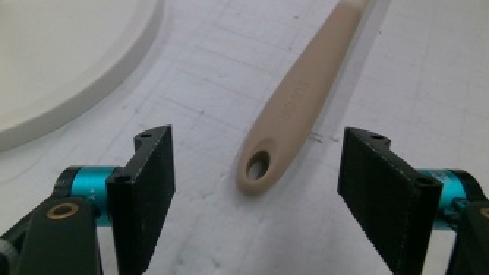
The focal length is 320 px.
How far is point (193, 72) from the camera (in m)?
0.18
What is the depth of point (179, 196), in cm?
14.1
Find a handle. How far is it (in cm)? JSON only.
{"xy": [287, 116], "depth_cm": 14.3}
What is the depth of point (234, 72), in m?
0.18
